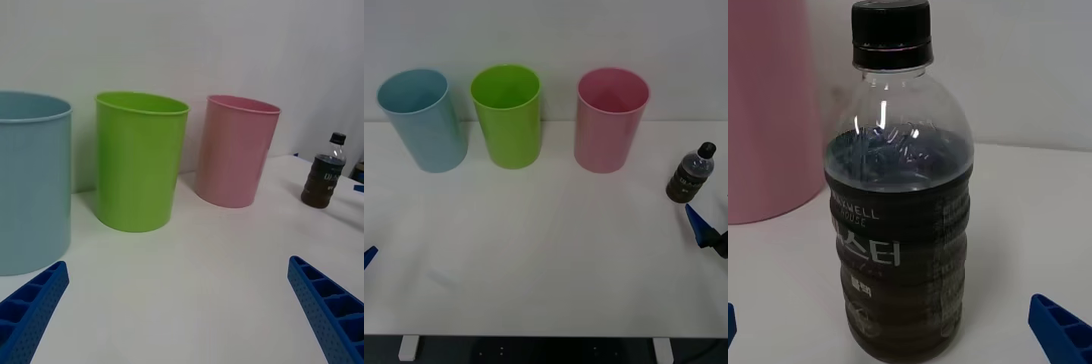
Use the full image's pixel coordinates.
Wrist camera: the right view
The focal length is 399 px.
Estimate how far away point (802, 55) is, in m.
0.317
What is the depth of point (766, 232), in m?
0.331
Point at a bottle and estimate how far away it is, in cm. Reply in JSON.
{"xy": [898, 196], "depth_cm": 15.8}
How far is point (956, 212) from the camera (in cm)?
17.4
